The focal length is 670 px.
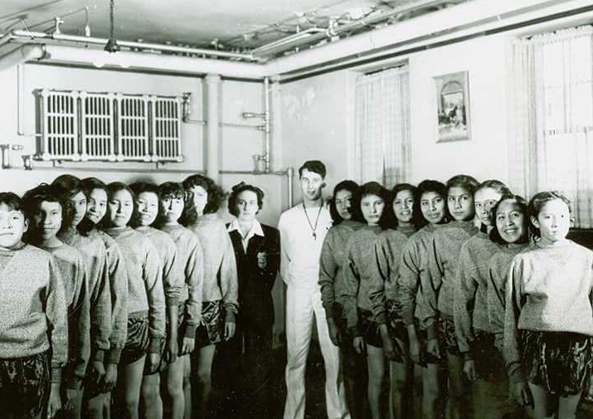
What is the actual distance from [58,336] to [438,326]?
2005 millimetres

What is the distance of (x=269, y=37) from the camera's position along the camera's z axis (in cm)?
596

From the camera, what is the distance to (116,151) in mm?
5944

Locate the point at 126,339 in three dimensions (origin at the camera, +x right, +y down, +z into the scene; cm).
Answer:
(-87, 67, 341)

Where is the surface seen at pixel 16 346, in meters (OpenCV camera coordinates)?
(-1.16, 0.57, 2.74)

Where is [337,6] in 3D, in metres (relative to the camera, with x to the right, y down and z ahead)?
(0.29, -1.47, 4.95)

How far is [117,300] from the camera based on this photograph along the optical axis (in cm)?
332

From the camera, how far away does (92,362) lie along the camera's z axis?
327 centimetres

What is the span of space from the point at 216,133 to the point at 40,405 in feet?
13.1

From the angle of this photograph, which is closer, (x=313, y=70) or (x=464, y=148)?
(x=464, y=148)

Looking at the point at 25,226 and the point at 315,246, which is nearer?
the point at 25,226

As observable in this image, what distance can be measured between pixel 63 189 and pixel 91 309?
24.3 inches

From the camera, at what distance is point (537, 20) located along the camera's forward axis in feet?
14.9

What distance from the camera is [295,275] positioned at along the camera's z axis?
4533mm

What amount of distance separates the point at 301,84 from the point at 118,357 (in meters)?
3.91

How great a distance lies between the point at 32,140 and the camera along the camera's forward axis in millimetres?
5619

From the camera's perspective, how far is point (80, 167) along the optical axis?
5827mm

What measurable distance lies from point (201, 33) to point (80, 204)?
110 inches

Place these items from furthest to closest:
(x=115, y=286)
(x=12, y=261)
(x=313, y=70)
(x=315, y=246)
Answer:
(x=313, y=70), (x=315, y=246), (x=115, y=286), (x=12, y=261)

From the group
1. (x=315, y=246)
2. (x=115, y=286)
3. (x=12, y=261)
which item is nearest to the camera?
(x=12, y=261)

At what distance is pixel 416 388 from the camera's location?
4.02 m

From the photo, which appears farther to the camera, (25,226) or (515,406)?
(515,406)

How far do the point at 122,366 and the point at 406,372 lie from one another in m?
1.66
